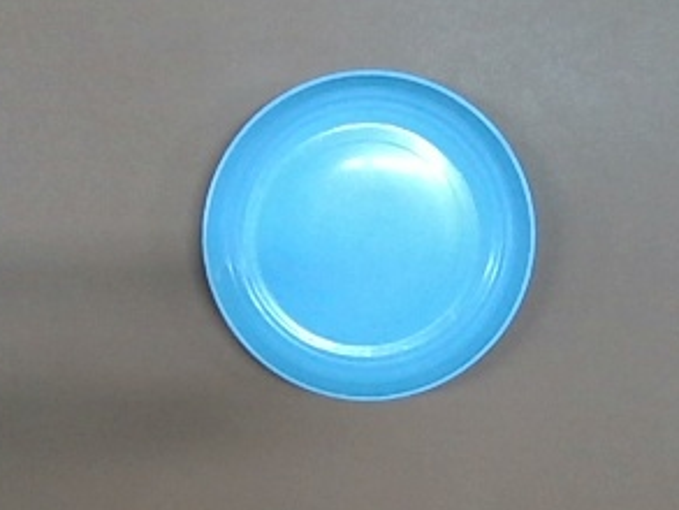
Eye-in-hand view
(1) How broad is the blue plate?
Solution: 20cm
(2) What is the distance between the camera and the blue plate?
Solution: 55cm
